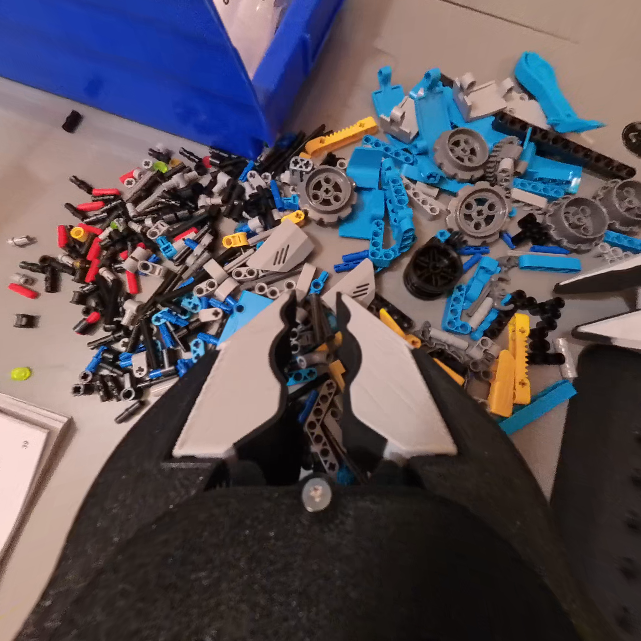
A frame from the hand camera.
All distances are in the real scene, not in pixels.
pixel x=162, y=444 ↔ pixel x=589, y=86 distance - 36.8 cm
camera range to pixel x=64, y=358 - 16.4 cm
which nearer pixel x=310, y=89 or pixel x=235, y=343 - Pixel x=235, y=343
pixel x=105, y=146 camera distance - 19.5 cm
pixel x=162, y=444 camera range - 6.4 cm
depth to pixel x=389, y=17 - 22.7 cm
